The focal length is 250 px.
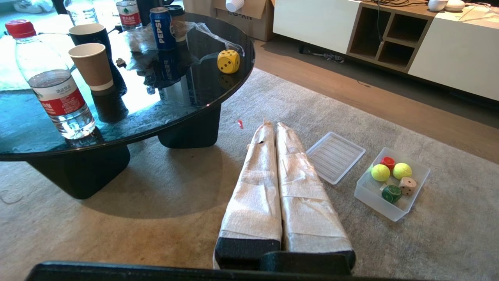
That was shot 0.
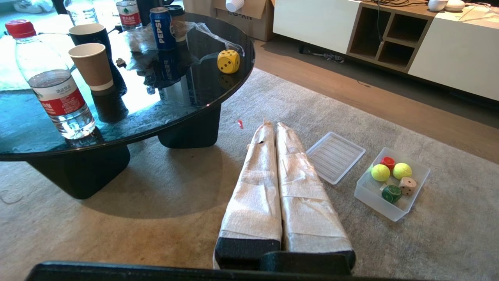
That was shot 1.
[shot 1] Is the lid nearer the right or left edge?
left

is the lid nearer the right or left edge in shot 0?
left

